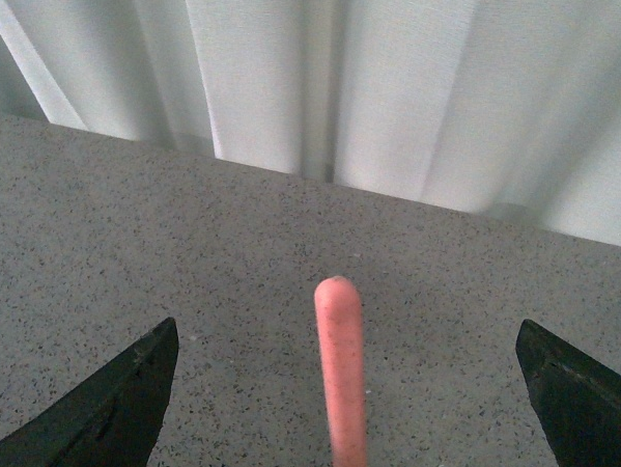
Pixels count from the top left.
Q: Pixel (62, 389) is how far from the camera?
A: Estimated at 26.1 cm.
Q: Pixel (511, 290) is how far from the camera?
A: Estimated at 31.4 cm.
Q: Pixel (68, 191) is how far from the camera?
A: Estimated at 36.9 cm.
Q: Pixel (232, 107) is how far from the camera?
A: Estimated at 34.3 cm.
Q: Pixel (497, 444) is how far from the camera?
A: Estimated at 24.6 cm.
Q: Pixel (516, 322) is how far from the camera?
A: Estimated at 29.7 cm.
